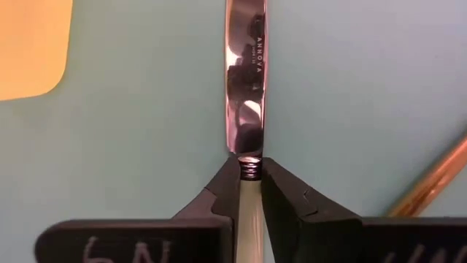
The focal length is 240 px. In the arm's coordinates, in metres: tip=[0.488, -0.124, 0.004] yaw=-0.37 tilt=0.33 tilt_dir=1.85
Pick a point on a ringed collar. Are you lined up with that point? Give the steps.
Ringed collar: at (251, 169)
Going straight down, the gripper lands at: (255, 169)
Error right in the picture: about -0.001 m
Error up in the picture: about 0.001 m
Picture right, in the arm's axes = (cos(yaw), sin(yaw)) = (cos(-0.37), sin(-0.37)) = (0.932, -0.362)
Picture up, in the arm's axes = (-sin(yaw), cos(yaw)) = (0.362, 0.932)
Move = error right * picture right + error up * picture up = -0.001 * (0.932, -0.362) + 0.001 * (0.362, 0.932) = (-0.001, 0.001) m
Target = tip + move = (0.488, -0.124) + (-0.001, 0.001) = (0.487, -0.123) m
Distance to move = sqrt((-0.001)^2 + 0.001^2) = 0.001 m
Lined up (within 0.02 m)? 0.001 < 0.02, so yes
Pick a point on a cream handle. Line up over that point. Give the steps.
Cream handle: at (250, 212)
Going straight down, the gripper lands at: (255, 169)
Error right in the picture: about -0.002 m
Error up in the picture: about -0.019 m
Picture right, in the arm's axes = (cos(yaw), sin(yaw)) = (cos(-0.37), sin(-0.37)) = (0.932, -0.362)
Picture up, in the arm's axes = (-sin(yaw), cos(yaw)) = (0.362, 0.932)
Move = error right * picture right + error up * picture up = -0.002 * (0.932, -0.362) + (-0.019) * (0.362, 0.932) = (-0.009, -0.017) m
Target = tip + move = (0.488, -0.124) + (-0.009, -0.017) = (0.479, -0.141) m
Distance to move = sqrt((-0.009)^2 + (-0.017)^2) = 0.019 m
Already lined up (within 0.02 m)? 0.019 < 0.02, so yes
